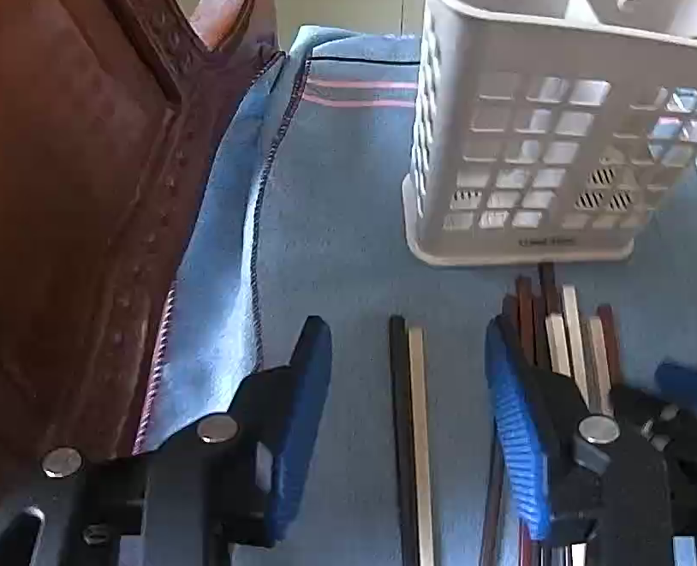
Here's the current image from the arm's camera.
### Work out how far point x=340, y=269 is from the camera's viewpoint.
about 12.2in

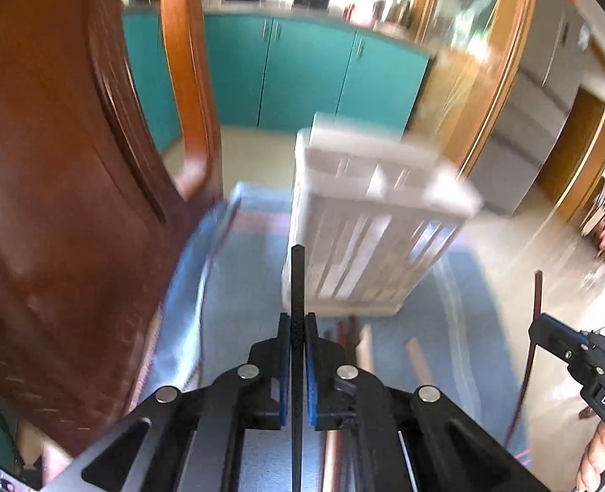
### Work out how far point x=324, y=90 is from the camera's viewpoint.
about 51.2in

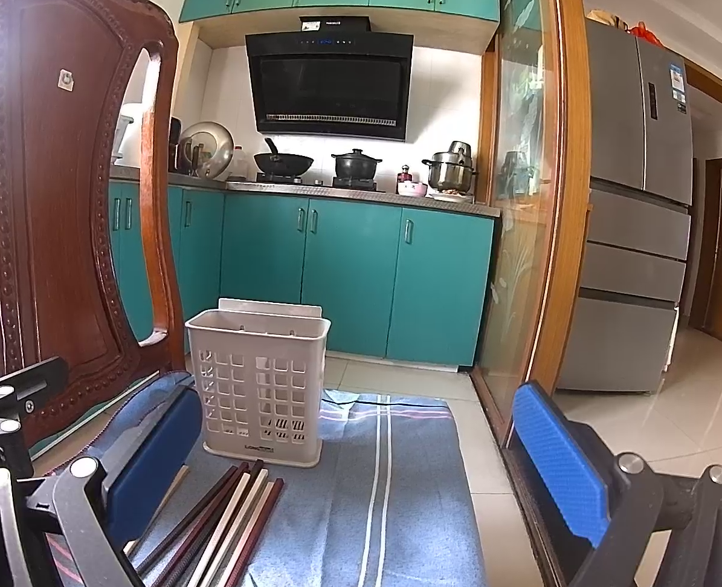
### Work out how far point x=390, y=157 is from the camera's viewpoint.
about 82.6in

